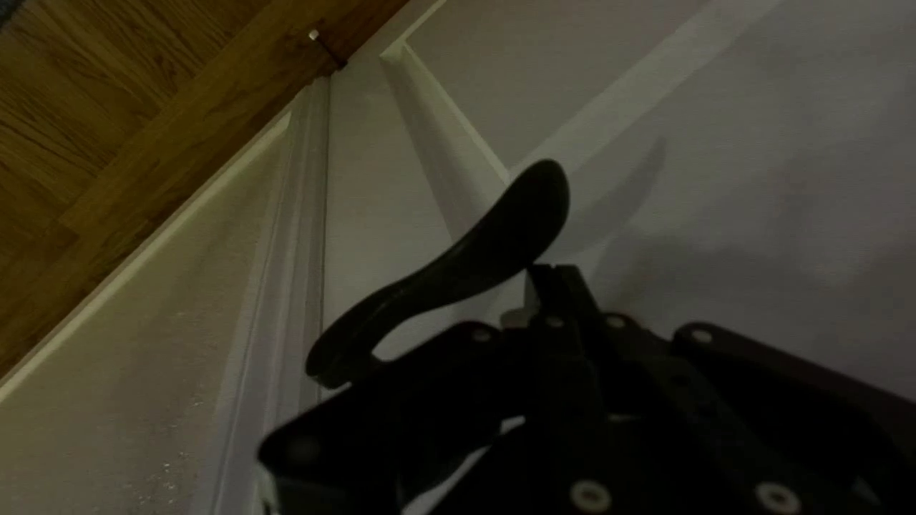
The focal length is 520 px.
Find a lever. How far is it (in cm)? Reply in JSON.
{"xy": [458, 267], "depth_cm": 15.9}
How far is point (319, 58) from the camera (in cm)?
98.8
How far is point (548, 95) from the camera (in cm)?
34.1
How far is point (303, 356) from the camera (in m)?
0.31
